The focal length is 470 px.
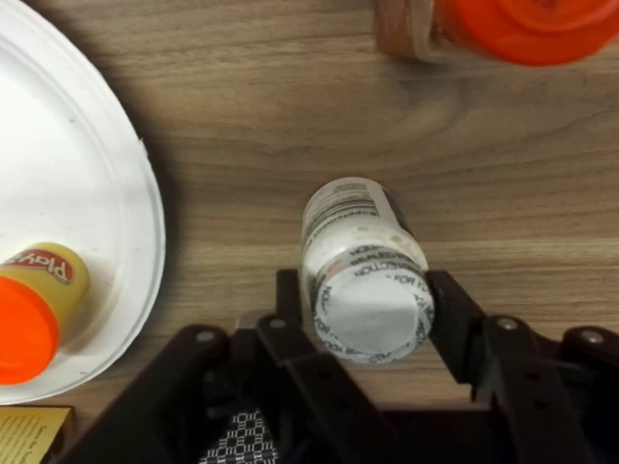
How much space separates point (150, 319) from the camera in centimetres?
25.3

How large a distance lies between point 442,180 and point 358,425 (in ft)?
0.535

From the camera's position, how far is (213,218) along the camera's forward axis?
230 mm

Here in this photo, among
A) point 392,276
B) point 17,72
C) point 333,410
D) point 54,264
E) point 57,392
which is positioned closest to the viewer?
point 333,410

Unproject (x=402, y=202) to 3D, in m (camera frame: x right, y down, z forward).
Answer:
(0.044, -0.014, 0.229)

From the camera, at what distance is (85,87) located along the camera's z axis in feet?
0.603

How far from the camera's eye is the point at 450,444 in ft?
0.289

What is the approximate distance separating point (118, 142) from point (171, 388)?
0.130 metres

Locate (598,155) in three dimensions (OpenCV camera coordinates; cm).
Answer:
(12.9, -3.4, 22.3)

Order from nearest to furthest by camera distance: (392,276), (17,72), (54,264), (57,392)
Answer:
(392,276), (17,72), (54,264), (57,392)

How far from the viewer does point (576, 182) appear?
22.7cm

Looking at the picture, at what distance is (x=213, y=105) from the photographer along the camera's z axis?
208 millimetres

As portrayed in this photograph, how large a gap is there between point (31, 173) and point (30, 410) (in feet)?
0.488

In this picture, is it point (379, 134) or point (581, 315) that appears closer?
point (379, 134)

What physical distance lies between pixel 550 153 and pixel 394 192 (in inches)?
2.76

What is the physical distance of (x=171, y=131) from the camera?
21.2 centimetres

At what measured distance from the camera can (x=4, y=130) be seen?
0.206m

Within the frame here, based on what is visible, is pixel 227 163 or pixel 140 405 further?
pixel 227 163

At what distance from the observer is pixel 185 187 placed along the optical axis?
0.731 ft

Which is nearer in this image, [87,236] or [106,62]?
[106,62]

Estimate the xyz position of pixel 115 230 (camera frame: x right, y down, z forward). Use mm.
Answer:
(-94, -1, 224)

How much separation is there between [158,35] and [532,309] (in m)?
0.225

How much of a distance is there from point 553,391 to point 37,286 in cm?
19.0
